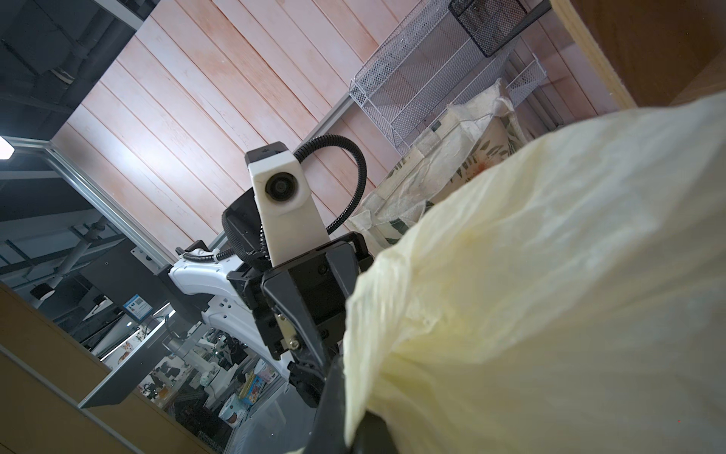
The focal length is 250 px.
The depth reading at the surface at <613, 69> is 7.3 in.
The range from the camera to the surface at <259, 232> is 9.8 in.
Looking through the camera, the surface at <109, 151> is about 28.0 in away.
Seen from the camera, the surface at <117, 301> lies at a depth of 31.5 in.
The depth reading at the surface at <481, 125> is 15.2 in.
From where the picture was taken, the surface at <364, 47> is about 26.3 in away.
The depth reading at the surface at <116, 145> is 27.9 in.
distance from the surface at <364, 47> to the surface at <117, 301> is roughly 40.4 in
